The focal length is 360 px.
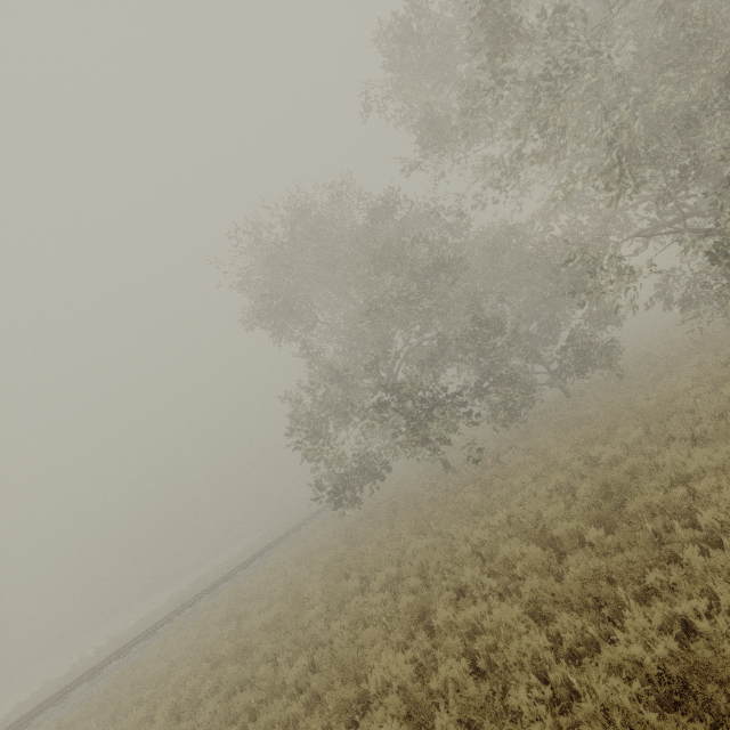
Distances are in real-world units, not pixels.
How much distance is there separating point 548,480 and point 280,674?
330 inches

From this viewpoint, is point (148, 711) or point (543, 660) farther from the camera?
point (148, 711)

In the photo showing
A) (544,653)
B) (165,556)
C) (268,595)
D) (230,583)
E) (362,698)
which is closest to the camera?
(544,653)

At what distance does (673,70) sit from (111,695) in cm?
2562

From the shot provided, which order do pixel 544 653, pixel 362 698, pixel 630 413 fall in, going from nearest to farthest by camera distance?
pixel 544 653 < pixel 362 698 < pixel 630 413

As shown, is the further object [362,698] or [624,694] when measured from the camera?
[362,698]

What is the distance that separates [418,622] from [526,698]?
12.6 feet

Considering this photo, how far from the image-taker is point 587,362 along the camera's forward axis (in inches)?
695

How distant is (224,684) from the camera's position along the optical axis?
8.95 metres

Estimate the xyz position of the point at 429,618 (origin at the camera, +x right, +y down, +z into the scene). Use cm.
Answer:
(127, 501, 720)

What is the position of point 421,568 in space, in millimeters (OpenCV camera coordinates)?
(1531, 5521, 9898)

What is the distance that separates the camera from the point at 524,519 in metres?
8.92

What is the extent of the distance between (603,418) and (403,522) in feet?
27.8

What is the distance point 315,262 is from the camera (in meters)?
17.9

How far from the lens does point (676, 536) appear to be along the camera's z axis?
5625 mm

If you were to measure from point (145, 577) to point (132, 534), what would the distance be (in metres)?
7.45

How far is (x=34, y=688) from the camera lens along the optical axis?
1225 inches

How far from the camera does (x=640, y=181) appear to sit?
29.5 ft

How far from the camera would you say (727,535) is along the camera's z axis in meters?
5.35

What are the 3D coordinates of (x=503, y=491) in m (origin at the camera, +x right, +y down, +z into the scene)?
(4.28, 3.90, 11.28)

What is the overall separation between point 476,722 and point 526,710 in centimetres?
74

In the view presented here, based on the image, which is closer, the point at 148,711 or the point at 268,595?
the point at 148,711

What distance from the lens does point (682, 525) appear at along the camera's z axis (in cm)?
595
